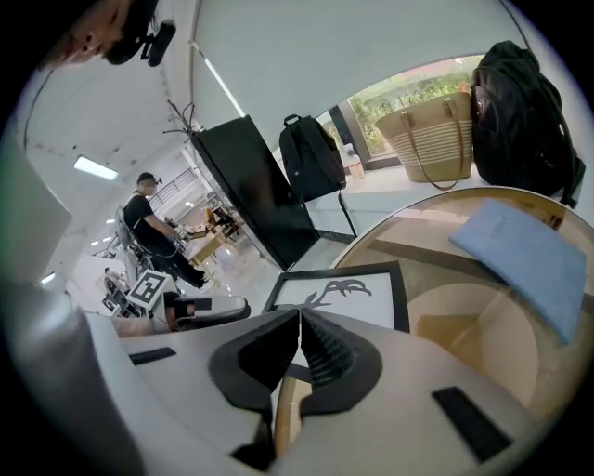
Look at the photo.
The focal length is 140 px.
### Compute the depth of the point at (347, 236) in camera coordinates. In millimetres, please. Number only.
902

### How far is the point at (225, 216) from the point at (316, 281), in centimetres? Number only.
316.5

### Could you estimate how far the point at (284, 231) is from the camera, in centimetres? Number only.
100.1

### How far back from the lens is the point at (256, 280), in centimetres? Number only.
121.9

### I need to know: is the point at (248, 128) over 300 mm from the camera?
Yes.

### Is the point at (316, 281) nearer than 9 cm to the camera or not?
No.

